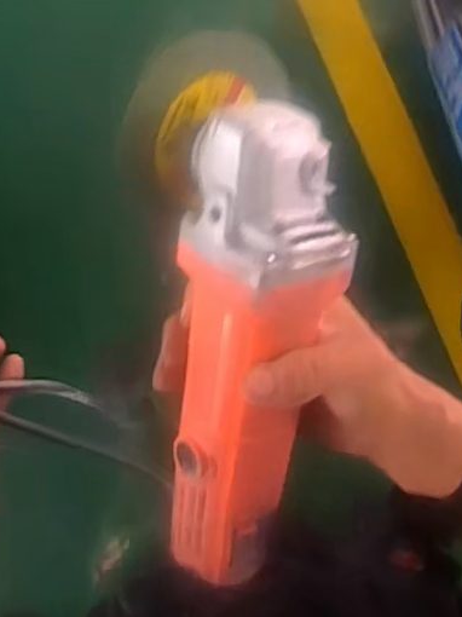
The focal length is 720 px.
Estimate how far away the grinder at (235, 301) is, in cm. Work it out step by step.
Edge pixels: (194, 33), (252, 573)
Physical size ≈ 27.0 cm
Size in the image = √((252 − 194)² + (573 − 33)²) = 543 px
Distance = focal length × physical size ÷ size in the image = 720 × 27.0 ÷ 543 = 35.8 cm
